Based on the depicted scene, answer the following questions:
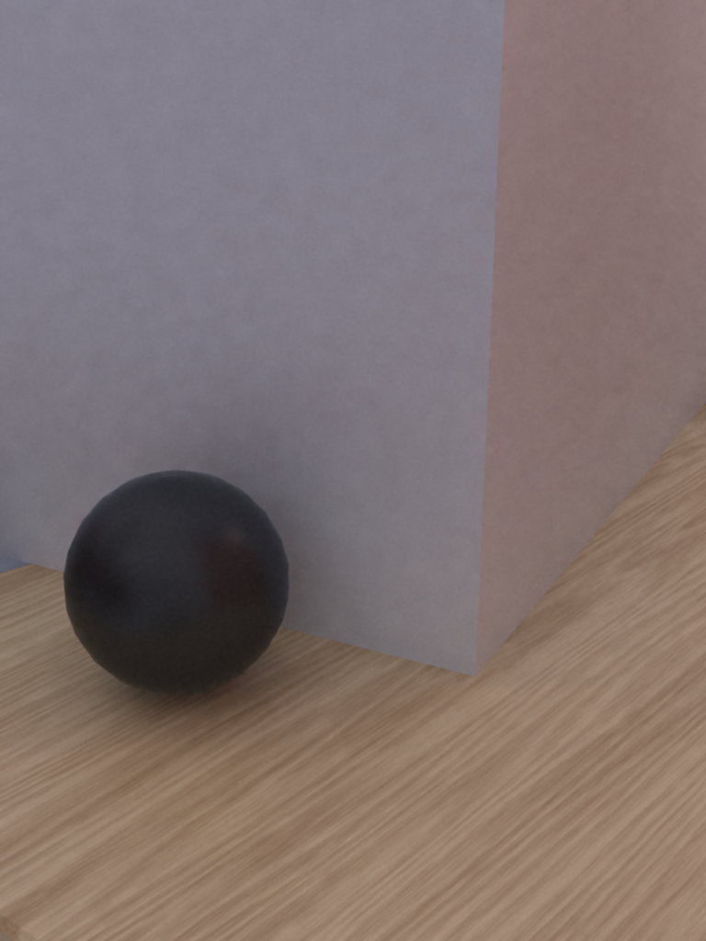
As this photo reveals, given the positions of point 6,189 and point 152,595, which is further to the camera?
point 6,189

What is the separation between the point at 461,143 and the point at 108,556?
0.127 metres

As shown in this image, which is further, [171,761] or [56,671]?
[56,671]

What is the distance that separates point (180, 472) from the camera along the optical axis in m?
0.344

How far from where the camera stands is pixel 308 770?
0.322m

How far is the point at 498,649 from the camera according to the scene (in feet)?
1.234

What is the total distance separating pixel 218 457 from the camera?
0.377 m

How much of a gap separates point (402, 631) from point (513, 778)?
0.201 ft

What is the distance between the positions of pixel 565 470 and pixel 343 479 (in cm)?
7.8

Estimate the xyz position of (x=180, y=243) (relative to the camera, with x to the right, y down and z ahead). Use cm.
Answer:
(-4.5, -5.9, 35.9)

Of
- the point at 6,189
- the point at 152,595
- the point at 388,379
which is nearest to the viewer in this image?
the point at 152,595

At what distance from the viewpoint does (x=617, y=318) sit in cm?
42.5

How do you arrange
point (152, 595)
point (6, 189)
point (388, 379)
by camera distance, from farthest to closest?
point (6, 189) > point (388, 379) > point (152, 595)

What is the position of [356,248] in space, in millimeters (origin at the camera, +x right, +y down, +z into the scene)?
(1, -54, 336)

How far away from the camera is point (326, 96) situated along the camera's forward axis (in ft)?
1.070

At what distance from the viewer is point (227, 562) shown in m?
0.326

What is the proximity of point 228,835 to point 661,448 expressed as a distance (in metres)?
0.269

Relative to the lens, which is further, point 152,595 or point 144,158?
point 144,158

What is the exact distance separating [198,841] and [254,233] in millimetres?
149

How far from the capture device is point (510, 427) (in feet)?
1.157

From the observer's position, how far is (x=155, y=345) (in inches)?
14.72

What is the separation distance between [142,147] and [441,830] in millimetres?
186

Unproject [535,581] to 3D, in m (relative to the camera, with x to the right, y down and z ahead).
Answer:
(0.052, 0.032, 0.396)
